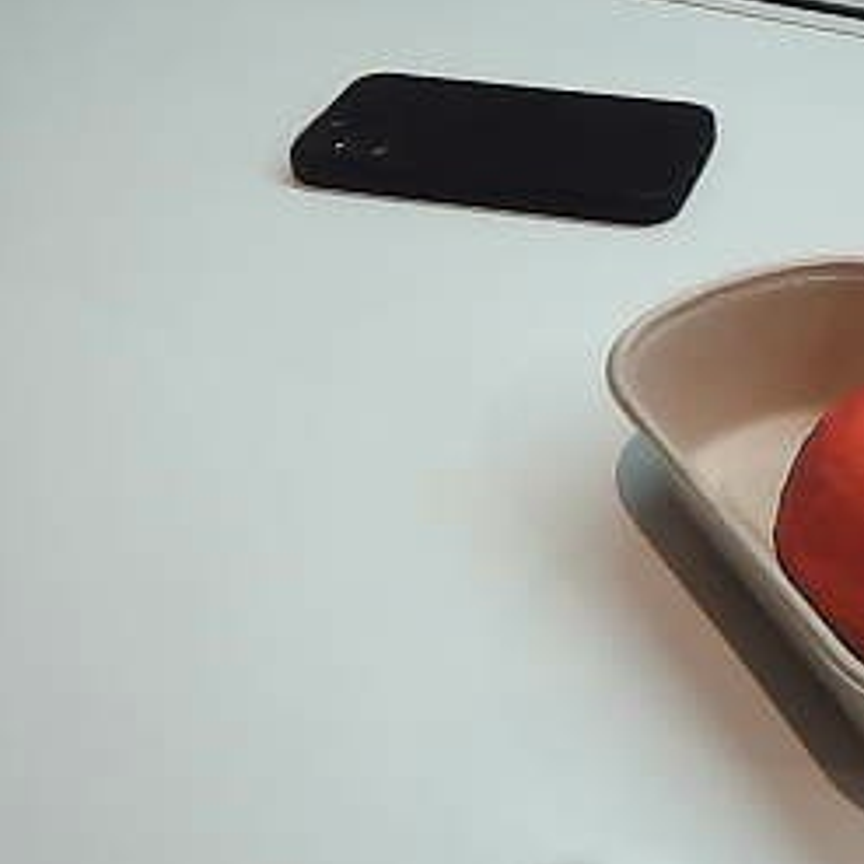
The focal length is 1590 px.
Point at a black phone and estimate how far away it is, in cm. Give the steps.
Location: (596, 155)
Opposite edges: (304, 127), (701, 167)
Span in the image = sqrt((701 - 304)**2 + (167 - 127)**2) = 399 px
True span ~ 16.9 cm
Distance = focal length * true span / span in the image = 1590 * 16.9 / 399 = 67.3 cm
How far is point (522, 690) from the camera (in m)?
0.422
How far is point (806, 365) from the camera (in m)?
0.501
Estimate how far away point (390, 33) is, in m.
0.759
